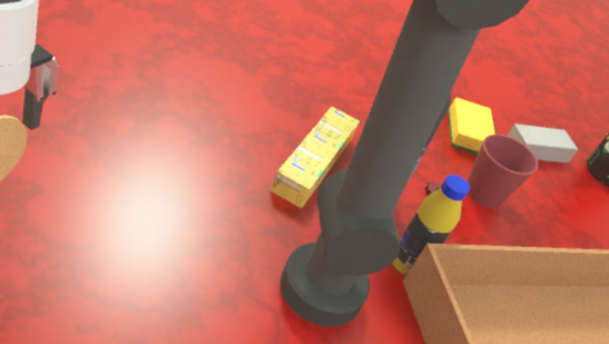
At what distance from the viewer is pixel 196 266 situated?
30.30 inches

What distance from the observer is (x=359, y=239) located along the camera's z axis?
67.1cm

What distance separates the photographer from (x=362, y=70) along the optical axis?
3.881 feet

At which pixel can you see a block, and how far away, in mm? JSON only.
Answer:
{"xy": [544, 143], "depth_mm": 1123}

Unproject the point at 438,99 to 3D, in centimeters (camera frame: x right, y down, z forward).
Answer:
(11.4, -6.2, 57.4)

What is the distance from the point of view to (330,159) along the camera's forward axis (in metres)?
0.919

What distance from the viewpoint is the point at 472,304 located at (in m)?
0.852

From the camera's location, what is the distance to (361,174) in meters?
0.642

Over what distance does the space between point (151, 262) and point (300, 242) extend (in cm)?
19.0

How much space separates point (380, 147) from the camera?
2.009 ft

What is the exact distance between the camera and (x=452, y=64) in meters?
0.548

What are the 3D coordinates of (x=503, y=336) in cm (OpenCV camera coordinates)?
(24.4, 20.2, 82.9)
